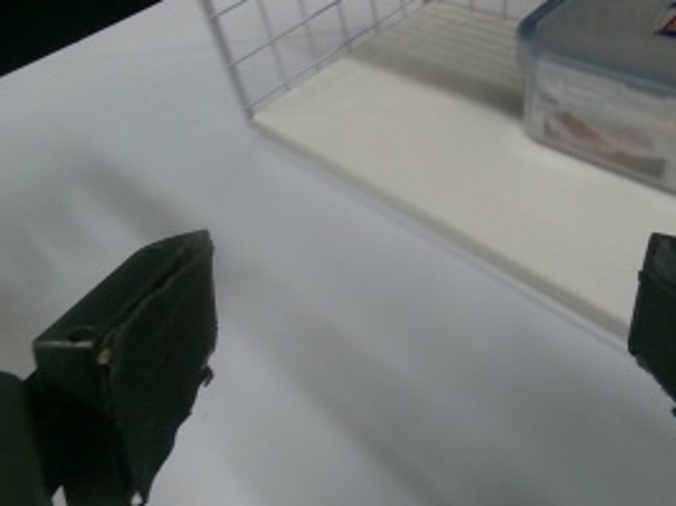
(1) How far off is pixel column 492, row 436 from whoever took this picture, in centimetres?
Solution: It's 17.6 centimetres away.
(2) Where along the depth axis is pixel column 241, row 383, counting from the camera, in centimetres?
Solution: It's about 21.0 centimetres away.
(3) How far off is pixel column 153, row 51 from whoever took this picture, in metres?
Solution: Close to 0.424 metres.
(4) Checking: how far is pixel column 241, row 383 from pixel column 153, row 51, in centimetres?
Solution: Around 31.3 centimetres, point to point.
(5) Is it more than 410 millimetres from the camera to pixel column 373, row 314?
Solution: No
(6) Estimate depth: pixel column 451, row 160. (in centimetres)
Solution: I'd say 25.0 centimetres.
